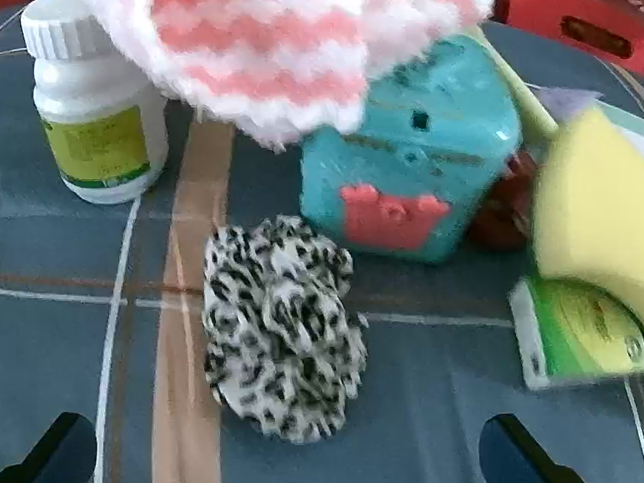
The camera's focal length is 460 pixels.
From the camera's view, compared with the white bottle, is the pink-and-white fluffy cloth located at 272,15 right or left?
Right.

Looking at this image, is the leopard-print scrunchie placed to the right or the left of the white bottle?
Right.

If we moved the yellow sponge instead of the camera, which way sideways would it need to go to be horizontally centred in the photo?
Left.

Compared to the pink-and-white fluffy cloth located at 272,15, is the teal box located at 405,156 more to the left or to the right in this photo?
Right.

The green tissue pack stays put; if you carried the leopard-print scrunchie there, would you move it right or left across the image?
Right.

